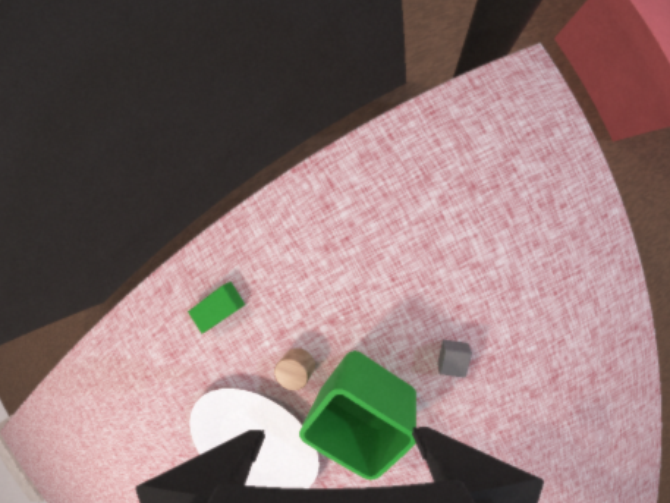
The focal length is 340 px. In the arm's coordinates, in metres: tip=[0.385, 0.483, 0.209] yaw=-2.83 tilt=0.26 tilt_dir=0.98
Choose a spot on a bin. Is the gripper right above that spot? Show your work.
Bin: pixel (356, 426)
Where the gripper would land: (381, 300)
Offset right in the picture ≈ -0.022 m
Offset up in the picture ≈ -0.149 m
Picture right, in the arm's axes = (cos(yaw), sin(yaw)) = (cos(-2.83), sin(-2.83)) = (-0.952, -0.307)
Picture up, in the arm's axes = (-sin(yaw), cos(yaw)) = (0.307, -0.952)
Move = offset right × picture right + offset up × picture up = -0.022 × (-0.952, -0.307) + (-0.149) × (0.307, -0.952) = (-0.025, 0.149) m
Goal = tip + move = (0.385, 0.483) + (-0.025, 0.149) = (0.360, 0.632) m
Length of the move = √((-0.025)² + 0.149²) = 0.151 m
Lined up (within 0.02 m)? 0.151 ≥ 0.02, so no
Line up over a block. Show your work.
Block: pixel (455, 358)
Where the gripper would land: (381, 300)
Offset right in the picture ≈ 0.079 m
Offset up in the picture ≈ -0.049 m
Picture right, in the arm's axes = (cos(yaw), sin(yaw)) = (cos(-2.83), sin(-2.83)) = (-0.952, -0.307)
Picture up, in the arm's axes = (-sin(yaw), cos(yaw)) = (0.307, -0.952)
Move = offset right × picture right + offset up × picture up = 0.079 × (-0.952, -0.307) + (-0.049) × (0.307, -0.952) = (-0.090, 0.022) m
Goal = tip + move = (0.385, 0.483) + (-0.090, 0.022) = (0.295, 0.505) m
Length of the move = √((-0.090)² + 0.022²) = 0.093 m
Lined up already (within 0.02 m)? 0.093 ≥ 0.02, so no
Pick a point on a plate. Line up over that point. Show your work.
Plate: pixel (255, 412)
Where the gripper would land: (381, 300)
Offset right in the picture ≈ -0.157 m
Offset up in the picture ≈ -0.159 m
Picture right, in the arm's axes = (cos(yaw), sin(yaw)) = (cos(-2.83), sin(-2.83)) = (-0.952, -0.307)
Picture up, in the arm's axes = (-sin(yaw), cos(yaw)) = (0.307, -0.952)
Move = offset right × picture right + offset up × picture up = -0.157 × (-0.952, -0.307) + (-0.159) × (0.307, -0.952) = (0.101, 0.200) m
Goal = tip + move = (0.385, 0.483) + (0.101, 0.200) = (0.486, 0.683) m
Length of the move = √(0.101² + 0.200²) = 0.224 m
Lined up already (within 0.02 m)? 0.224 ≥ 0.02, so no
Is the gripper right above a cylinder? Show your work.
Cylinder: pixel (295, 368)
Where the gripper would land: (381, 300)
Offset right in the picture ≈ -0.087 m
Offset up in the picture ≈ -0.073 m
Picture right, in the arm's axes = (cos(yaw), sin(yaw)) = (cos(-2.83), sin(-2.83)) = (-0.952, -0.307)
Picture up, in the arm's axes = (-sin(yaw), cos(yaw)) = (0.307, -0.952)
Move = offset right × picture right + offset up × picture up = -0.087 × (-0.952, -0.307) + (-0.073) × (0.307, -0.952) = (0.060, 0.096) m
Goal = tip + move = (0.385, 0.483) + (0.060, 0.096) = (0.445, 0.579) m
Length of the move = √(0.060² + 0.096²) = 0.113 m
Lined up (within 0.02 m)? 0.113 ≥ 0.02, so no
